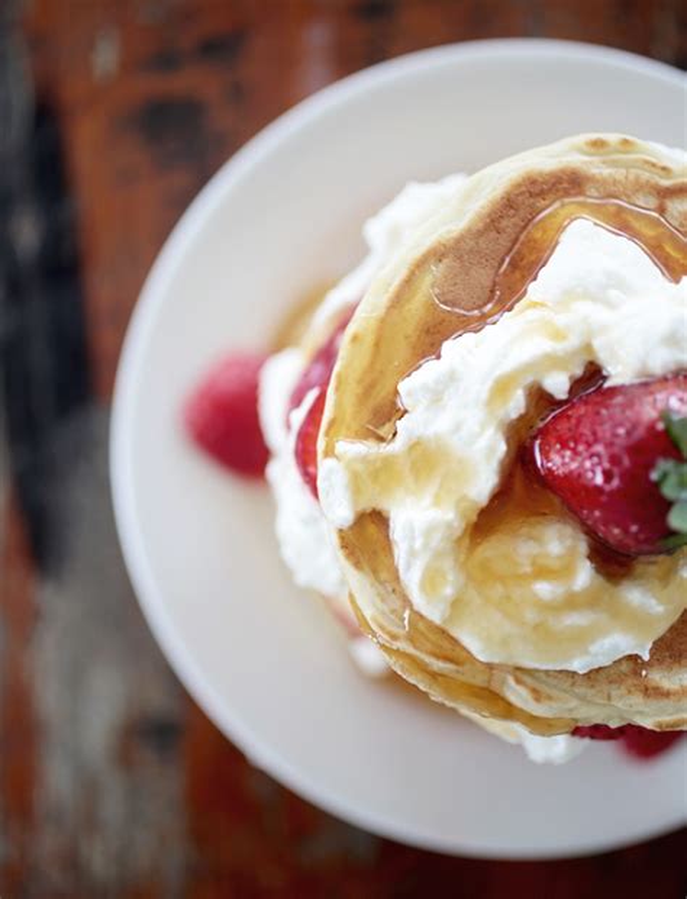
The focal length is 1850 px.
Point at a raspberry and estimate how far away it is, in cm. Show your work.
Position in the image: (229, 413)
Endpoints: (226, 355), (236, 473)
Size in pixels = sqrt((236 - 226)^2 + (473 - 355)^2) = 118 px
Actual size: about 2.5 cm
Distance from the camera = focal length * actual size / size in pixels = 1850 * 2.5 / 118 = 39.2 cm
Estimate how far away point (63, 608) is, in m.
0.430
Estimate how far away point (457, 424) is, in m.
0.301
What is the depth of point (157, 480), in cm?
39.4
